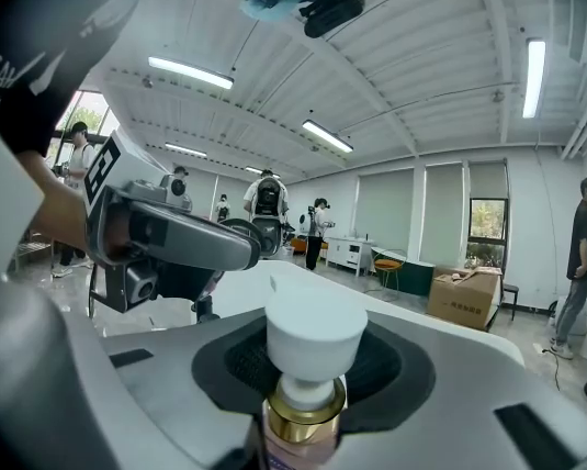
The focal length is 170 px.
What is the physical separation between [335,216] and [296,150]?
2258mm

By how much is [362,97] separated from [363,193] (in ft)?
8.551

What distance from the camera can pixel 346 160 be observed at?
4.396 meters

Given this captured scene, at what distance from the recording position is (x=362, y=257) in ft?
12.033

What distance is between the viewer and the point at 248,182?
5950 millimetres

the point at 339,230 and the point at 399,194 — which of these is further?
the point at 339,230

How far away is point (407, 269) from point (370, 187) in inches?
98.62

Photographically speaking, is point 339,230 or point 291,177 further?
point 291,177

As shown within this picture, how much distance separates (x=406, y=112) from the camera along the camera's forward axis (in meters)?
2.015

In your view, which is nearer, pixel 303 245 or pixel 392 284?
pixel 392 284

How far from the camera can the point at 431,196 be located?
2756mm

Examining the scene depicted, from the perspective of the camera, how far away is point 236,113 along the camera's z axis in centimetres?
281.7

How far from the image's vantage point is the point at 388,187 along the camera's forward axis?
3.650 m

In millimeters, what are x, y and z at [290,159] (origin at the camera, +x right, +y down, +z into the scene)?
(-143, -2445, 5126)

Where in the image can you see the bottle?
(312, 339)

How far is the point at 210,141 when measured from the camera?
4.431 m

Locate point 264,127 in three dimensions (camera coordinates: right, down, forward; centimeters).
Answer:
(-65.6, -226.7, 317.2)

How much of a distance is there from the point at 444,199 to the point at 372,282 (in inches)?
92.09
